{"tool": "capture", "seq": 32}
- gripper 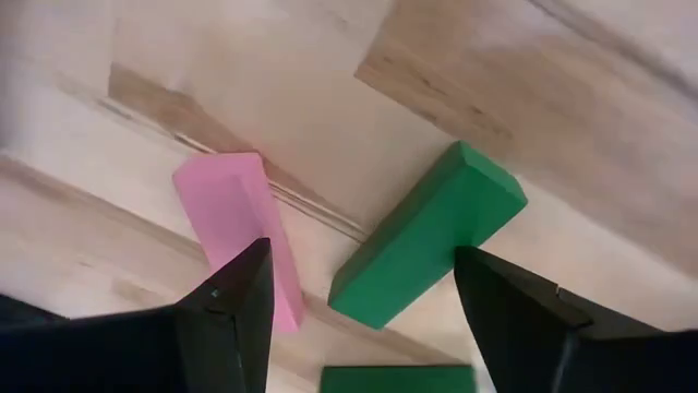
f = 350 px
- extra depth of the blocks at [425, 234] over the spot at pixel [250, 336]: 1.2 inches
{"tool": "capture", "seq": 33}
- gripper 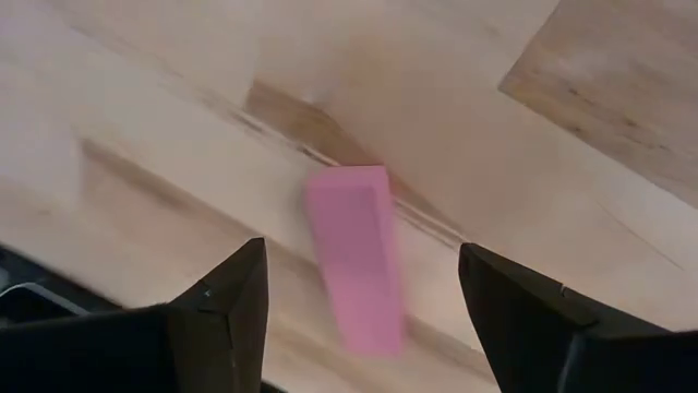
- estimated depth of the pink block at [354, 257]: 4.6 inches
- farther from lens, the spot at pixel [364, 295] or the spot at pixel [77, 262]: the spot at pixel [77, 262]
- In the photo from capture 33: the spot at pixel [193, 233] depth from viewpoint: 5.8 inches
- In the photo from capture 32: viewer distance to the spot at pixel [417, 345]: 6.1 inches
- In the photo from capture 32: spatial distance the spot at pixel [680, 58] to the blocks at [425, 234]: 2.9 inches
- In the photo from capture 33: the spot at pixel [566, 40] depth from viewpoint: 3.4 inches
